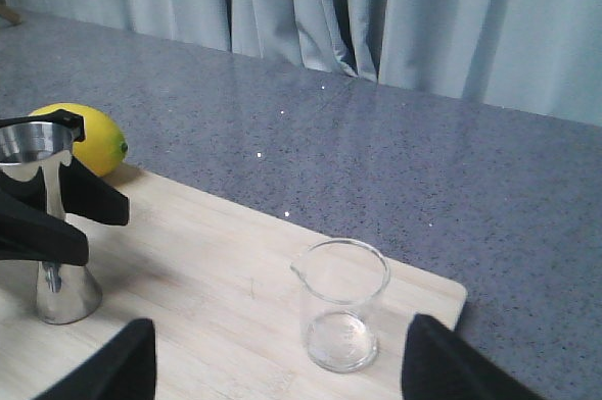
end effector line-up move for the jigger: Left by 15.0 cm / up by 0.5 cm
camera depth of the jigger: 29.0 cm
